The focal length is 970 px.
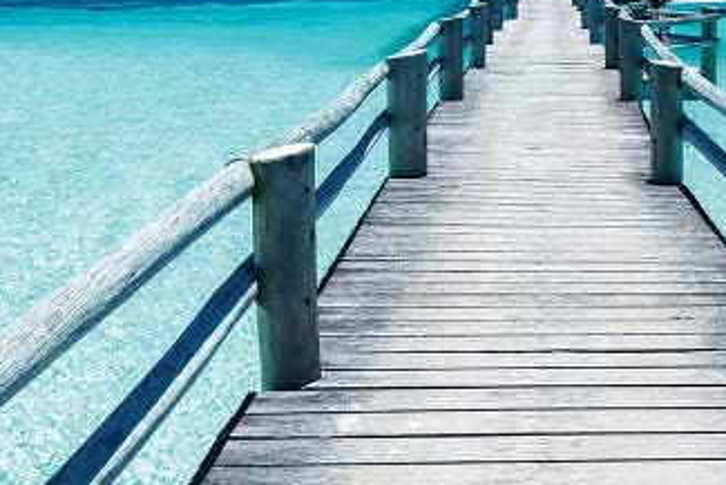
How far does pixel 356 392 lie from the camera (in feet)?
13.2

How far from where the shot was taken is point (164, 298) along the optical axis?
10284mm

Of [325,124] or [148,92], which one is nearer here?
[325,124]

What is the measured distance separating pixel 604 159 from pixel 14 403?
16.5ft

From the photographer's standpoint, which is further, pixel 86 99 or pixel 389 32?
pixel 389 32

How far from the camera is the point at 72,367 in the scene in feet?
28.6

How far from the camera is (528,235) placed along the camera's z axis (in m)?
6.13

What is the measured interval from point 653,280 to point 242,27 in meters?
42.9

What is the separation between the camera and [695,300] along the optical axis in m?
4.80

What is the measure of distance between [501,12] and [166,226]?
1910 cm

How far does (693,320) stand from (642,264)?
92 centimetres

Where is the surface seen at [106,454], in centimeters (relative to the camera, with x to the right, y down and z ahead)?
(-62, 53, 264)

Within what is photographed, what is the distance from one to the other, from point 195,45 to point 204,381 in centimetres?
3036

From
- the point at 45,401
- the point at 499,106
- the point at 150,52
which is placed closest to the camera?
the point at 45,401

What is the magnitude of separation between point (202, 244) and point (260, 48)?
25.2 metres

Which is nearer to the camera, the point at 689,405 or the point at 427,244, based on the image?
the point at 689,405

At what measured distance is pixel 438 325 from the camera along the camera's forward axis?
471 cm

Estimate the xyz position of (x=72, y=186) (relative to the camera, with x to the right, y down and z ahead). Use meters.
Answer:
(-4.16, -0.86, 15.34)

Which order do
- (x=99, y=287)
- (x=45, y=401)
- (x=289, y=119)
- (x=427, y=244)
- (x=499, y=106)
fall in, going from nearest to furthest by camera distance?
1. (x=99, y=287)
2. (x=427, y=244)
3. (x=45, y=401)
4. (x=499, y=106)
5. (x=289, y=119)

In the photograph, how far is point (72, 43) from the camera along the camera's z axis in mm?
38880

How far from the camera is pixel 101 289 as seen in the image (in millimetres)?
2671

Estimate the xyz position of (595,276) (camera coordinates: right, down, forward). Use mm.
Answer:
(1291, 190, 5297)

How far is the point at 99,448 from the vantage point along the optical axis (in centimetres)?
264
